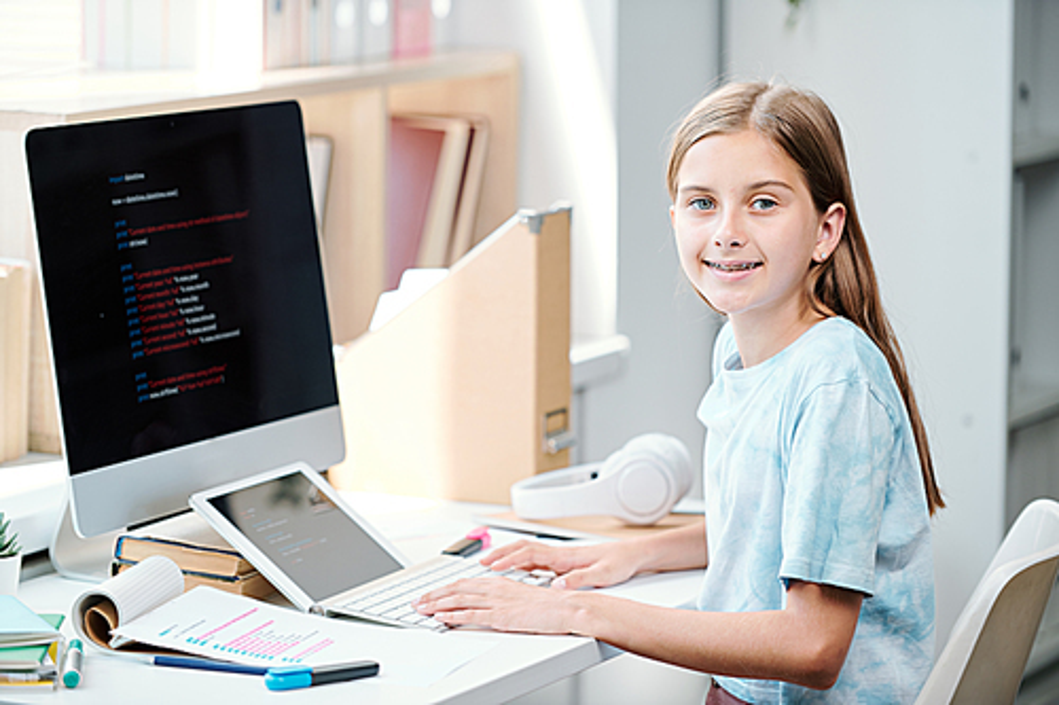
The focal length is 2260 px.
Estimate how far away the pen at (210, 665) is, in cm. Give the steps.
Opposite edges: (152, 660), (268, 671)
Physical size parallel to the image plane ≈ 9.8 cm
Size in pixels = √((268 − 152)² + (671 − 660)²) = 117 px
Depth = focal length × physical size / size in pixels = 2260 × 9.8 / 117 = 189.3 cm
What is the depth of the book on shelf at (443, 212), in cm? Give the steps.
Opposite edges: (400, 115), (394, 288)
Physical size parallel to the image plane ≈ 24.5 cm
Size in pixels = √((400 − 394)² + (288 − 115)²) = 173 px
Depth = focal length × physical size / size in pixels = 2260 × 24.5 / 173 = 320.1 cm
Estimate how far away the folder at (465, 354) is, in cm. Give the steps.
Opposite edges: (506, 221), (506, 503)
Physical size parallel to the image plane ≈ 30.7 cm
Size in pixels = 503 − 221 = 282 px
Depth = focal length × physical size / size in pixels = 2260 × 30.7 / 282 = 246.0 cm
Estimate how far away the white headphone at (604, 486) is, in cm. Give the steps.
Opposite edges: (519, 517), (688, 452)
Physical size parallel to the image plane ≈ 18.7 cm
Size in pixels = √((688 − 519)² + (517 − 452)²) = 181 px
Depth = focal length × physical size / size in pixels = 2260 × 18.7 / 181 = 233.5 cm
